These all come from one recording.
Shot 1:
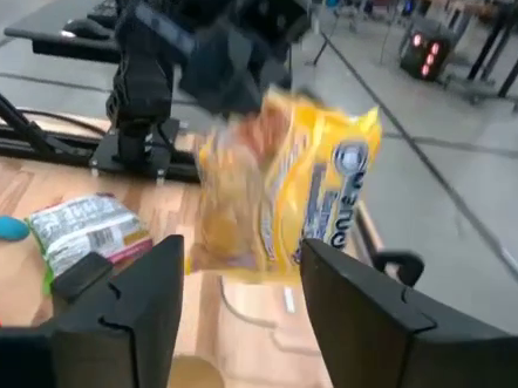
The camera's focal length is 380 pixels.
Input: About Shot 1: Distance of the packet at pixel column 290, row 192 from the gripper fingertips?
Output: roughly 4.3 in
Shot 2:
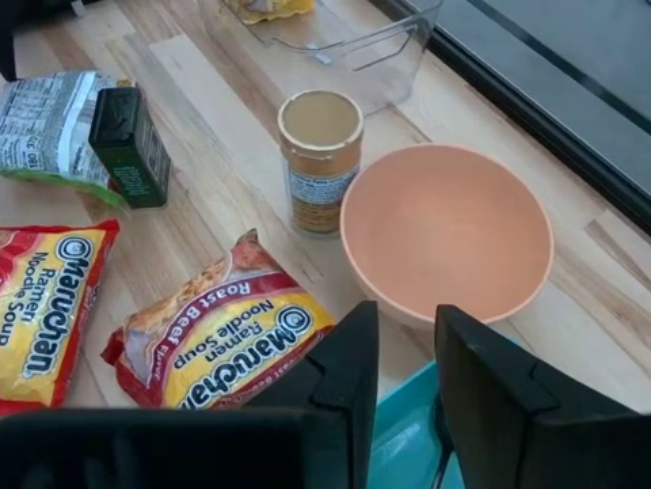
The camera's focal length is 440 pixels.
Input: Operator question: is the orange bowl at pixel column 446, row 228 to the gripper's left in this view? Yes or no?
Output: no
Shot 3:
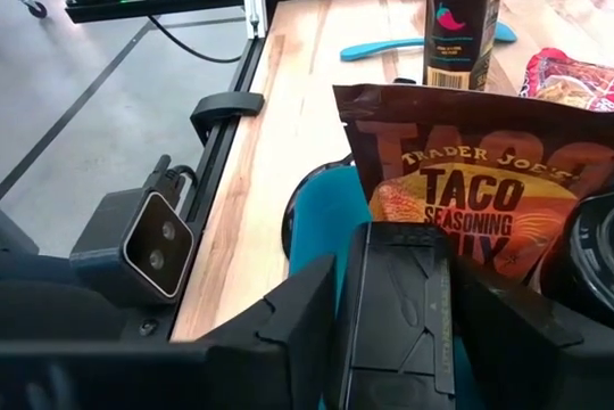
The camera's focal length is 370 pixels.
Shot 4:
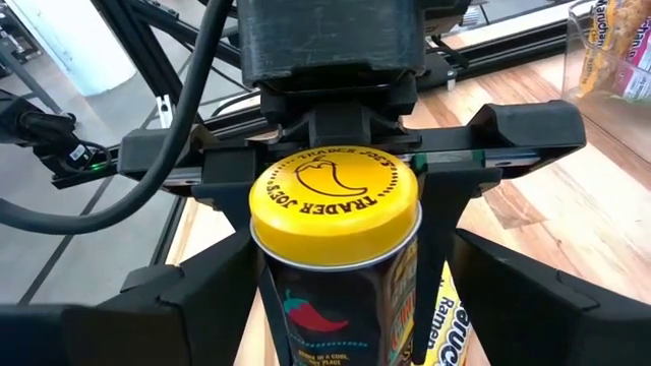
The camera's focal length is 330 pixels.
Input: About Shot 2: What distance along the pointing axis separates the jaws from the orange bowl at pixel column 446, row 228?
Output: roughly 10.1 in
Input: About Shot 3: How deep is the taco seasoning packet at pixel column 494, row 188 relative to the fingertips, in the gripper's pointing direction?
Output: roughly 0.6 in
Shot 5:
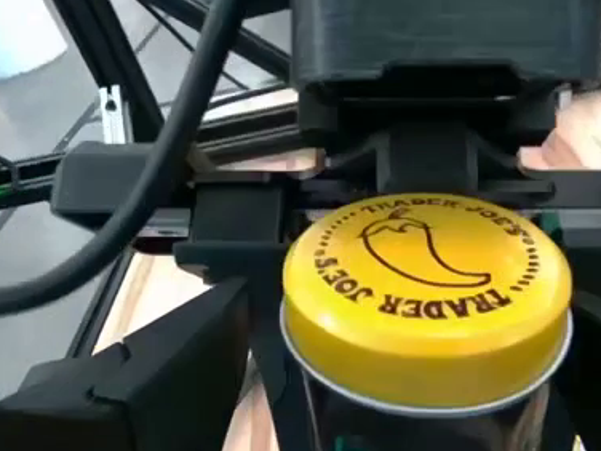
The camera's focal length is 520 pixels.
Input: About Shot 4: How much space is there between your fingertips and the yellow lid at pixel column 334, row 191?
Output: roughly 1.1 in
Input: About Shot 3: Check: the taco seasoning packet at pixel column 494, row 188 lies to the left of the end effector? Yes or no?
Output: no
